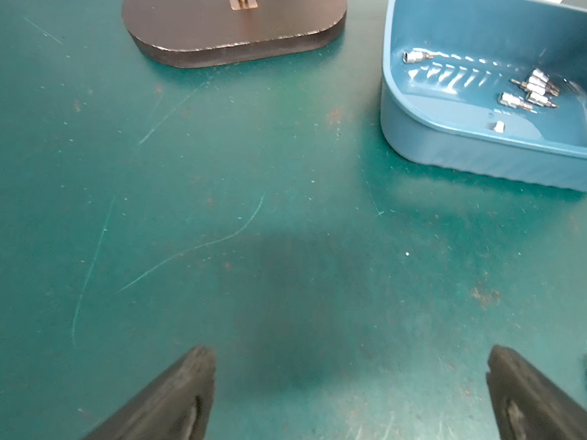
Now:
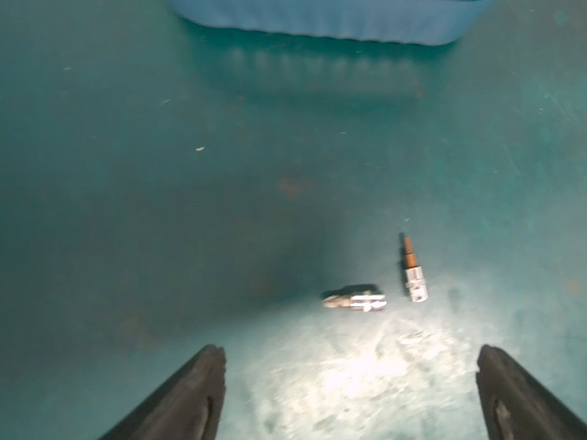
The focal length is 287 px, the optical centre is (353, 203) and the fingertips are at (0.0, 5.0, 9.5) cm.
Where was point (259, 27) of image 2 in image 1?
[457, 167]
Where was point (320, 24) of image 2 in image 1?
[504, 170]
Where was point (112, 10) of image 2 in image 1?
[344, 144]
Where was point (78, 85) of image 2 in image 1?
[319, 194]
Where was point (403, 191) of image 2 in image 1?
[579, 313]
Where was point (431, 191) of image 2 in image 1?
out of view
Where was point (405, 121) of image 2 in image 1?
[568, 250]
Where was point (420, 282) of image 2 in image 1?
out of view
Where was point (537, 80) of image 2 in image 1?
out of view
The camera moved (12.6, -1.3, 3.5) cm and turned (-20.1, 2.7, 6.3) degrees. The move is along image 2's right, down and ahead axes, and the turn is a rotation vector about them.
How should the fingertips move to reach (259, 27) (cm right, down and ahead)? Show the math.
Same point in image 1: (457, 167)
Lens distortion: small
With the camera's turn undone = (457, 167) rotated by (20.1, -2.7, -6.3) degrees = (443, 45)
Shift in x = 443 − 259 = 184 px
Pixels from centre = 443 − 353 = 90 px
Depth = (focal length × move right − pixels from centre × move ahead) / shift = (287 × 12.6 − 90 × 3.5) / 184 = (3616.2 − 315) / 184 = 3301.2 / 184 = 17.9 cm
Right of the camera ≈ -5.8 cm
Down from the camera ≈ -10.3 cm
Offset = (right, down, depth) − fingertips = (-5.8, -10.3, 17.9) − (0.0, 5.0, 9.5) = (-5.8, -15.3, 8.4) cm
Would closing now pinch that exact spot? no
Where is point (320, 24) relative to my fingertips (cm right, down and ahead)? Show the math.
Same point in image 1: (504, 170)
Lens distortion: small
With the camera's turn undone = (504, 170) rotated by (20.1, -2.7, -6.3) degrees = (493, 43)
Shift in x = 493 − 320 = 173 px
Pixels from centre = 493 − 353 = 140 px
Depth = (focal length × move right − pixels from centre × move ahead) / shift = (287 × 12.6 − 140 × 3.5) / 173 = (3616.2 − 490) / 173 = 3126.2 / 173 = 18.1 cm
Right of the camera ≈ -2.1 cm
Down from the camera ≈ -10.6 cm
Offset = (right, down, depth) − fingertips = (-2.1, -10.6, 18.1) − (0.0, 5.0, 9.5) = (-2.1, -15.6, 8.6) cm
Would closing now pinch that exact spot? no
